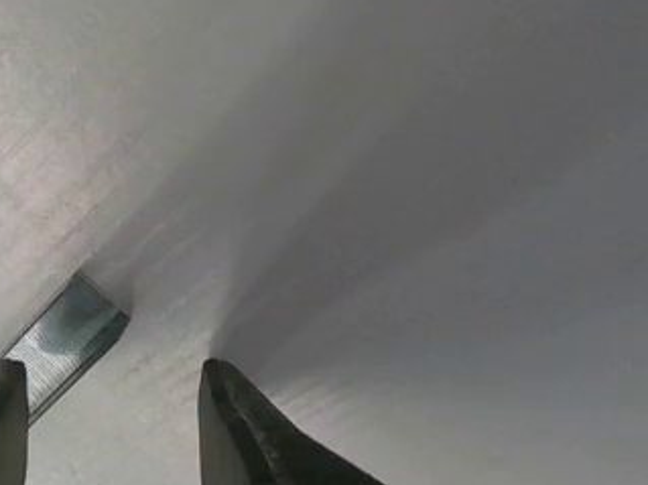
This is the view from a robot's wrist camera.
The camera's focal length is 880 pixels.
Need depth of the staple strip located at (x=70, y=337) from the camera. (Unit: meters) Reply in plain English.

The staple strip located at (x=70, y=337) lies at roughly 0.147 m from the camera.

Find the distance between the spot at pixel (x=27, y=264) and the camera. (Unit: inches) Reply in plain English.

The spot at pixel (x=27, y=264) has a depth from the camera of 5.6 in.

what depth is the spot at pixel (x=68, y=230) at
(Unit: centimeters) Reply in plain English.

In camera coordinates, the spot at pixel (x=68, y=230) has a depth of 14.0 cm.

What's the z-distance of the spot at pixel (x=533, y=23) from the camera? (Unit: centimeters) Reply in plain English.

In this image, the depth of the spot at pixel (x=533, y=23) is roughly 12.3 cm.

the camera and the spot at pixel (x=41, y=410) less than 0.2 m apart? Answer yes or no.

yes

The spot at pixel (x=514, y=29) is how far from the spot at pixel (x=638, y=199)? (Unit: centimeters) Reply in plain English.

The spot at pixel (x=638, y=199) and the spot at pixel (x=514, y=29) are 3.0 cm apart.

